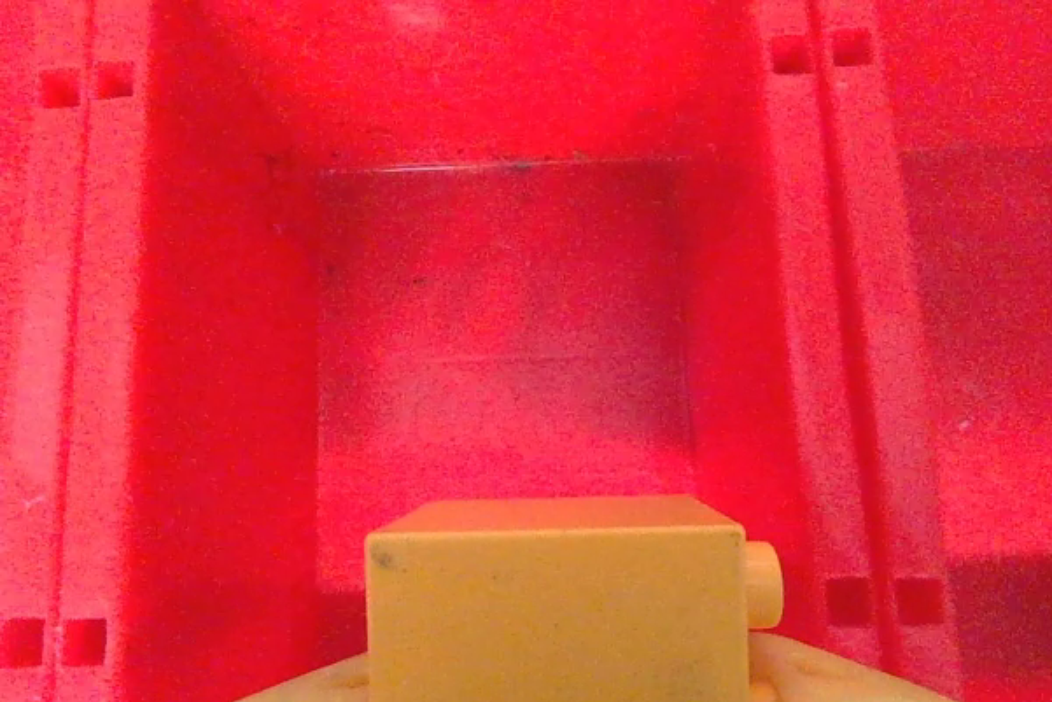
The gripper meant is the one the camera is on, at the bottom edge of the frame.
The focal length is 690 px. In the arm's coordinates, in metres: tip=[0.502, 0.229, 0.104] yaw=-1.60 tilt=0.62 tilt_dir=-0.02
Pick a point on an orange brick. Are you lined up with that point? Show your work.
Orange brick: pixel (552, 674)
Going straight down, the gripper lands at: (573, 680)
Error right in the picture ≈ -0.001 m
Error up in the picture ≈ 0.007 m
Picture right, in the arm's axes = (cos(yaw), sin(yaw)) = (cos(-1.60), sin(-1.60)) = (-0.029, -1.000)
Picture up, in the arm's axes = (-sin(yaw), cos(yaw)) = (1.000, -0.029)
Move = error right · picture right + error up · picture up = -0.001 · (-0.029, -1.000) + 0.007 · (1.000, -0.029) = (0.007, 0.001) m
Target = tip + move = (0.502, 0.229) + (0.007, 0.001) = (0.509, 0.230) m
Length of the move = √(0.007² + 0.001²) = 0.007 m
Lined up (within 0.02 m)? 0.007 < 0.02, so yes
